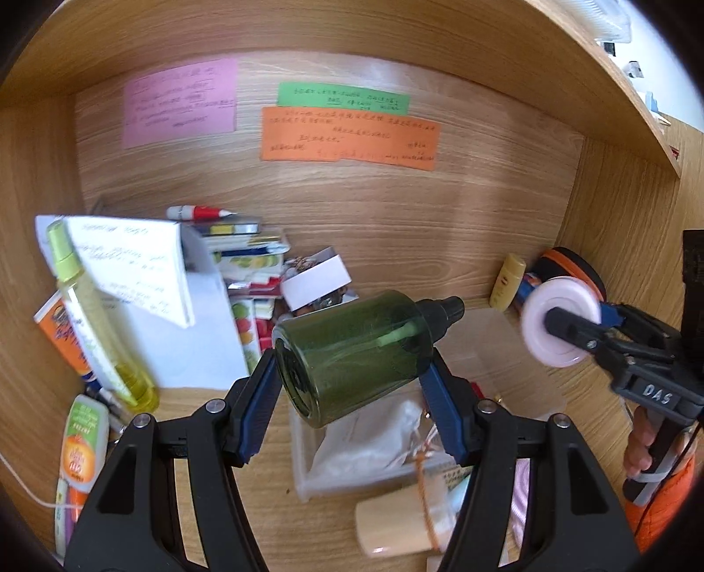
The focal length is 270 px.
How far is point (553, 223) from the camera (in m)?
0.402
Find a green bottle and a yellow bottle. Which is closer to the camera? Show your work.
Green bottle: at (343, 356), depth ≈ 8.5 cm
Yellow bottle: at (128, 380), depth ≈ 18.9 cm
Compare the depths: 8.5 < 18.9
Closer to the camera: green bottle
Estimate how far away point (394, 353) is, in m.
0.093
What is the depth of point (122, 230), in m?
0.116
